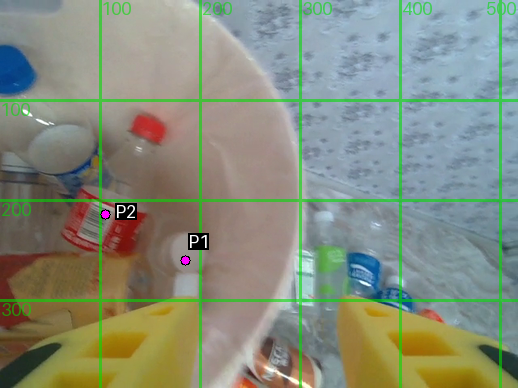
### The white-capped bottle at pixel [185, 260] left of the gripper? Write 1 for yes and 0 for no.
1

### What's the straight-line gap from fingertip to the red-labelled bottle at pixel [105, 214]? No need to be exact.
About 22 centimeters

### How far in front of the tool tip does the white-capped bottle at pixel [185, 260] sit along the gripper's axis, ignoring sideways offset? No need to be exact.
About 17 centimeters

